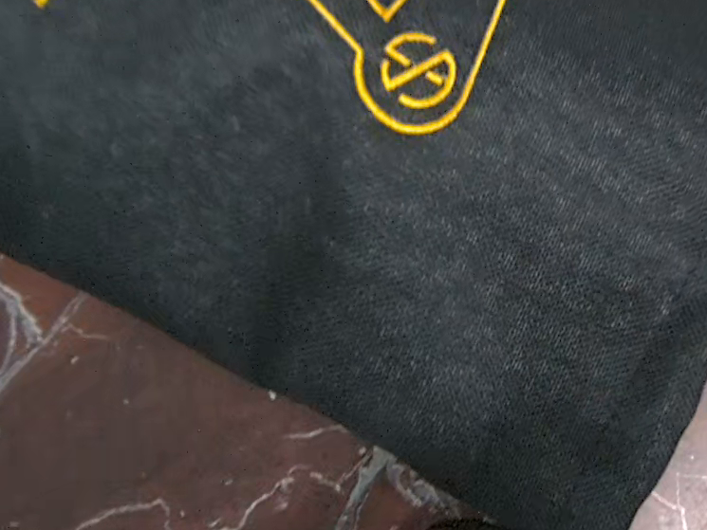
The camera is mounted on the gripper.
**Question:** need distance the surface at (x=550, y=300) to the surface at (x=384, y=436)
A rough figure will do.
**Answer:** 5 centimeters

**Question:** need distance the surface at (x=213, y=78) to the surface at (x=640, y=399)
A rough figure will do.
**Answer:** 12 centimeters

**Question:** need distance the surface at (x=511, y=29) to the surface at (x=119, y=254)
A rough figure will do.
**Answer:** 10 centimeters

